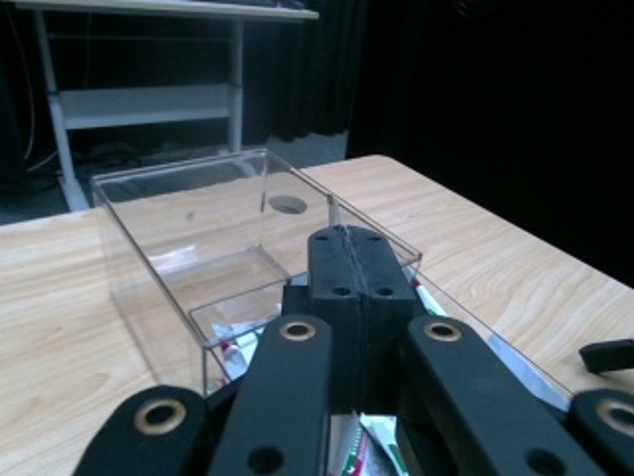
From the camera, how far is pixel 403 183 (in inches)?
25.07

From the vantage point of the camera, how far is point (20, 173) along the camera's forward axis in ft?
4.50

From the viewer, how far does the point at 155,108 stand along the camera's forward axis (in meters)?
1.71

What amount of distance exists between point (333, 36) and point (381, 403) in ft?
7.97

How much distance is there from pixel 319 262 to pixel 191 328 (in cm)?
13.1

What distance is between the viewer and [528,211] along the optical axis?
1.19 m

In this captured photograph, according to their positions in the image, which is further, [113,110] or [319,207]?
[113,110]

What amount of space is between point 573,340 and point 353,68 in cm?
227.0

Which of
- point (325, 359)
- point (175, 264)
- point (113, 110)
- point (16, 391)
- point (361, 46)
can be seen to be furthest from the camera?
point (113, 110)

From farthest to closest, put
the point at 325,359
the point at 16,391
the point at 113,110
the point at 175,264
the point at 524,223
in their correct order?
1. the point at 113,110
2. the point at 524,223
3. the point at 175,264
4. the point at 16,391
5. the point at 325,359

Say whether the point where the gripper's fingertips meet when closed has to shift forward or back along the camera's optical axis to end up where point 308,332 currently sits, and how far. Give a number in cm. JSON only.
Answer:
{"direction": "back", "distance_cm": 4.1}

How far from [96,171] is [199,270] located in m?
1.63

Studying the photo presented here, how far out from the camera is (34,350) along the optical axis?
30.7 centimetres

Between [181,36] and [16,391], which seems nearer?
[16,391]

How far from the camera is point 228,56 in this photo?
1.84 metres

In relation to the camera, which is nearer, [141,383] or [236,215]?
[141,383]

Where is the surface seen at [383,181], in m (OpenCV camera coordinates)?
(0.096, -0.082, 0.632)

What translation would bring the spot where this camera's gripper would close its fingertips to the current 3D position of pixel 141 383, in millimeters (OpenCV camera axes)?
(-129, 95, 185)

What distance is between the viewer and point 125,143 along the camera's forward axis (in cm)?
194.8

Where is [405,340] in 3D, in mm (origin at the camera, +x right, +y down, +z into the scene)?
(15, 18, 76)

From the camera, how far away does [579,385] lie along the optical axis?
35.5cm

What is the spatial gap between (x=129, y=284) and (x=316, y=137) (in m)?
2.35

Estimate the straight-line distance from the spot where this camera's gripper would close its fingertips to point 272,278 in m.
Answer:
0.30

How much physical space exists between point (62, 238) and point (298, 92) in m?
2.03

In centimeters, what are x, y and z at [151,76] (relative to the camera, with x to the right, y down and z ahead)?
(-66.5, -64.9, 170.0)

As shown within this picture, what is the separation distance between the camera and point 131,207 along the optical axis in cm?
33.4

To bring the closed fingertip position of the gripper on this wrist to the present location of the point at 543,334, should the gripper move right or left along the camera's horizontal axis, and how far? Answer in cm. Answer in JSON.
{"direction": "right", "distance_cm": 20.4}
